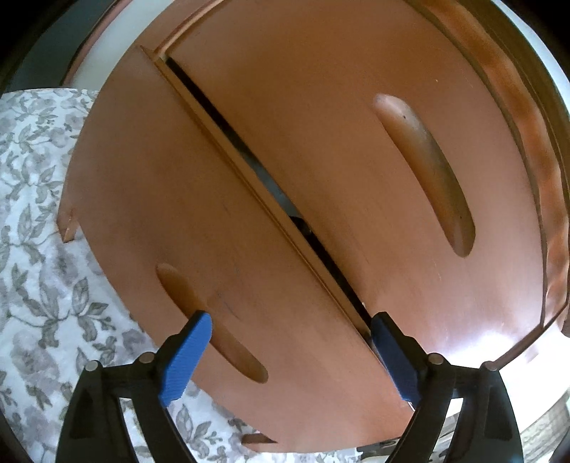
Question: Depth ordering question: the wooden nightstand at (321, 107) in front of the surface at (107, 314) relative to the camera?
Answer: yes

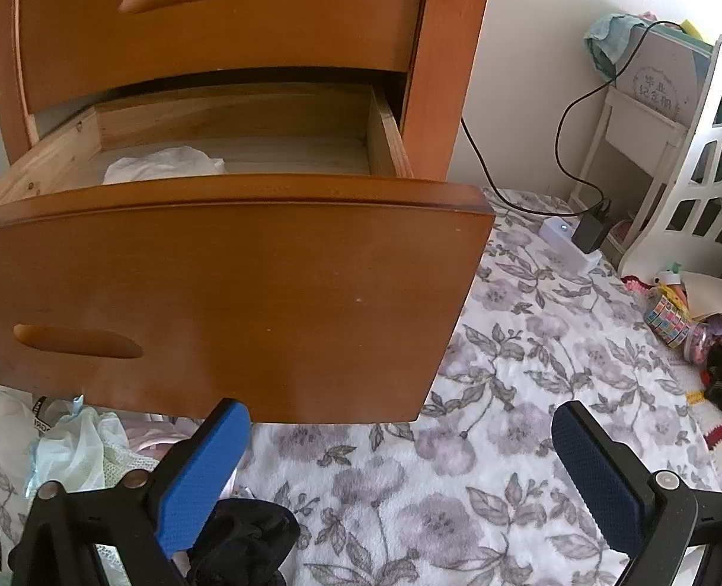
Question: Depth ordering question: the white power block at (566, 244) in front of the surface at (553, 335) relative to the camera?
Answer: no

